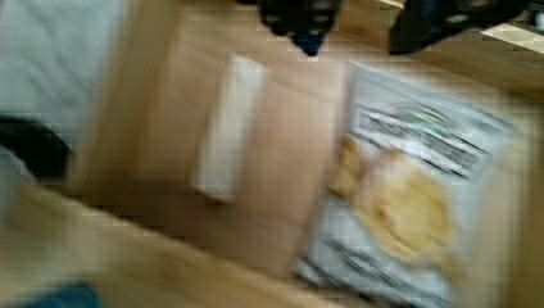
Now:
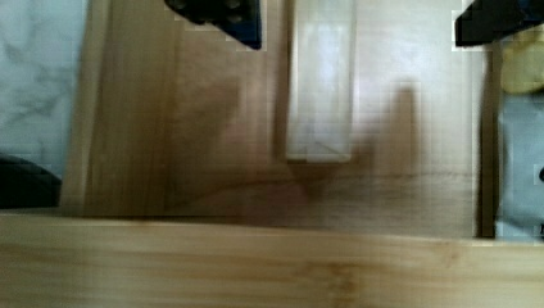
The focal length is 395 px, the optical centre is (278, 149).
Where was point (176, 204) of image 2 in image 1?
[130, 190]
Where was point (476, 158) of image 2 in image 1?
[306, 217]
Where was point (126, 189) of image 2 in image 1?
[97, 181]
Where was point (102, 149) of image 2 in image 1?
[88, 163]
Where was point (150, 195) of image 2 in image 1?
[114, 184]
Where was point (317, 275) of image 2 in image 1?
[155, 252]
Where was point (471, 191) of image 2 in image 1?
[297, 235]
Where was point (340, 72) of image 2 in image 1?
[234, 149]
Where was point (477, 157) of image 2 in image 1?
[307, 217]
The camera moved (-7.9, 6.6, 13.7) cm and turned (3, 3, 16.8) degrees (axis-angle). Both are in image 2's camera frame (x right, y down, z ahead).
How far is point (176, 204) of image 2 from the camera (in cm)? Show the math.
In image 1: (130, 190)
Lens distortion: small
With the camera's turn undone = (130, 190) rotated by (-3, -3, -16.8) degrees = (127, 257)
Shift in y = 257 - 204 = 53 px
Pixels from centre = 257 - 149 = 108 px
Depth = (focal length * move down - pixels from centre * move ahead) / shift = (395 * 6.6 - 108 * 13.7) / 53 = (2607 - 1479.6) / 53 = 1127.4 / 53 = 21.3 cm
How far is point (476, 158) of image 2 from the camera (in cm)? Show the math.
In image 1: (306, 217)
Lens distortion: small
With the camera's turn undone = (306, 217) rotated by (-3, -3, -16.8) degrees = (307, 230)
Shift in x = 307 - 476 = -169 px
Pixels from centre = 307 - 278 = 29 px
Depth = (focal length * move right - pixels from centre * move ahead) / shift = (395 * (-7.9) - 29 * 13.7) / (-169) = (-3120.5 - 397.3) / (-169) = -3517.8 / (-169) = 20.8 cm
